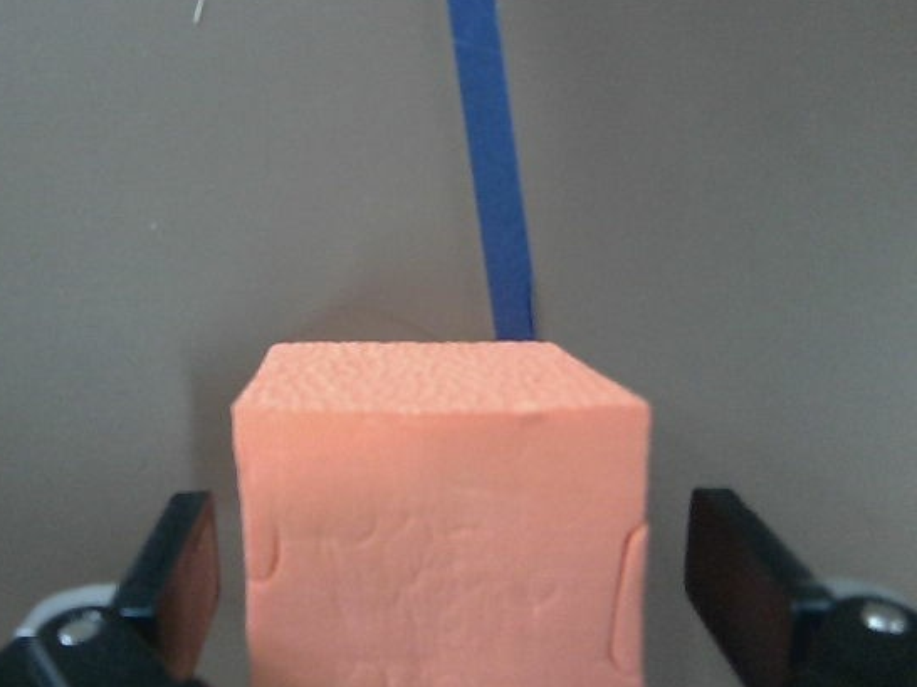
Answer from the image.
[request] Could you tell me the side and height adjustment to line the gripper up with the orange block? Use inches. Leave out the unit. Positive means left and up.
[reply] [0.1, 1.0]
